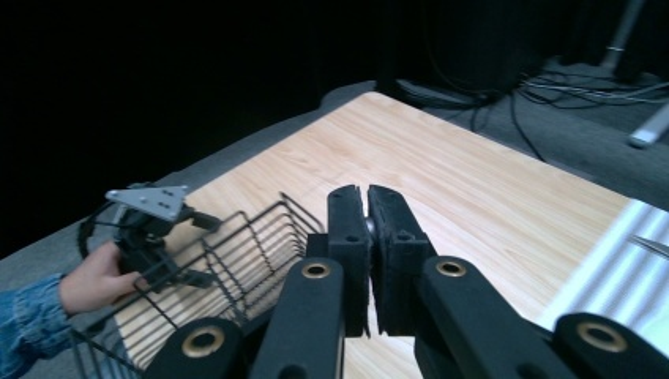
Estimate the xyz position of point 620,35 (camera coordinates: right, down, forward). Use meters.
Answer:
(1.458, -0.781, 1.733)

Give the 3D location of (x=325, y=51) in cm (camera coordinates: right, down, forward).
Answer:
(-4.0, -66.9, 166.3)

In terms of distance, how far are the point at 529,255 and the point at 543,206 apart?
8.8 cm

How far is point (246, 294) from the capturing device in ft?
1.371

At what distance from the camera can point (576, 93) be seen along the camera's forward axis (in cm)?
171.6

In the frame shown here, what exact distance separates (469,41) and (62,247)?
6.444 feet

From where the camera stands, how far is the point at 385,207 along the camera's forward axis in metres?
0.092

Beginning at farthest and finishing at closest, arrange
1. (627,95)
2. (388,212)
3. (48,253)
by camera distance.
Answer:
1. (627,95)
2. (48,253)
3. (388,212)

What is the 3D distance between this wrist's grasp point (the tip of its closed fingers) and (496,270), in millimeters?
357

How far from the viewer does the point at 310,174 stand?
22.58 inches

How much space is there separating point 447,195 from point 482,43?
1305 mm

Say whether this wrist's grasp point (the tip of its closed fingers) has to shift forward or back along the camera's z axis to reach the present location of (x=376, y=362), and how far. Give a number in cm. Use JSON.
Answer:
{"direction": "forward", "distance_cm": 23.9}

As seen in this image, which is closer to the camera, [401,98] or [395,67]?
[395,67]

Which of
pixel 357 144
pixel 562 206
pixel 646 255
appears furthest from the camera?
pixel 357 144

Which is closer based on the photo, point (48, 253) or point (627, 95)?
point (48, 253)

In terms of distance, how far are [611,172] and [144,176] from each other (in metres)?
1.922

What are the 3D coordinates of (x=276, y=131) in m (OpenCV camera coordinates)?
(-0.295, -0.296, 1.777)

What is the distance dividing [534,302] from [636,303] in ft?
0.326

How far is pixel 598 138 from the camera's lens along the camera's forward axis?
147.3 centimetres

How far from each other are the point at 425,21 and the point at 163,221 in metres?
1.557

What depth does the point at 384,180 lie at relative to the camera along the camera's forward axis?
21.20 inches

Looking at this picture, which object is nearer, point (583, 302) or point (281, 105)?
point (583, 302)

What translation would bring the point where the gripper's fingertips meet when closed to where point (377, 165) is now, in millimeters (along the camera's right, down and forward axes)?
(64, -46, 456)

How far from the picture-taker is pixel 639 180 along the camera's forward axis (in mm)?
1283

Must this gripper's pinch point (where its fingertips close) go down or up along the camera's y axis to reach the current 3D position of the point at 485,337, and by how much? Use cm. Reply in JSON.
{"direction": "down", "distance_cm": 1.6}

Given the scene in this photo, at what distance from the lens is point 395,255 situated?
0.247ft

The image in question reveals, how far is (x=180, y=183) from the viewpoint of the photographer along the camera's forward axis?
5.166ft
